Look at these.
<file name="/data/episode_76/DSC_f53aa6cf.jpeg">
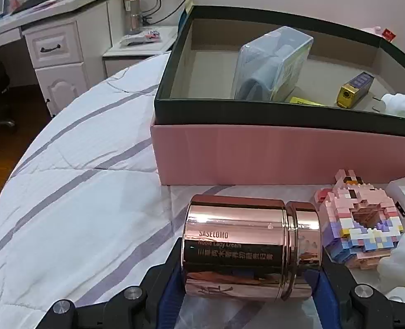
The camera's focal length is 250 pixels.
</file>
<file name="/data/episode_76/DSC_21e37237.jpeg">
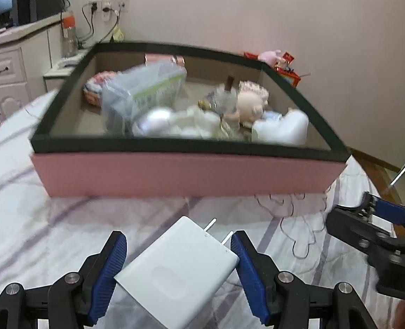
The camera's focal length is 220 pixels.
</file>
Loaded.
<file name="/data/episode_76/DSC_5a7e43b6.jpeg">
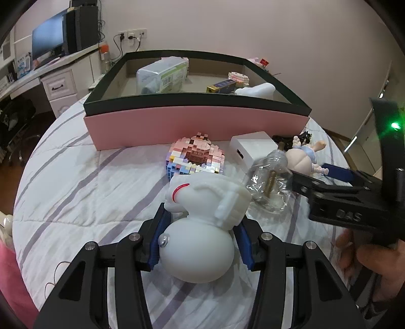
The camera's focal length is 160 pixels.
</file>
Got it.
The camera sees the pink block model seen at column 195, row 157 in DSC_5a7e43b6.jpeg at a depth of 5.4 in.
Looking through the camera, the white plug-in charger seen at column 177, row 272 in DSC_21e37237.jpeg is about 3.4 in away.
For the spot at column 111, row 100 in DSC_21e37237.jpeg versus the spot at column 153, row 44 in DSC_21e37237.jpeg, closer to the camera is the spot at column 111, row 100 in DSC_21e37237.jpeg.
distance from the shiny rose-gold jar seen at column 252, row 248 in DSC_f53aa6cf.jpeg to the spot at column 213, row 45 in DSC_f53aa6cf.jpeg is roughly 11.2 in
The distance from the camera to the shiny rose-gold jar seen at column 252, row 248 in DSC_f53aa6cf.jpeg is 3.3 in.
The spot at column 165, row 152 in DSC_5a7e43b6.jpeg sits 6.2 in from the camera.
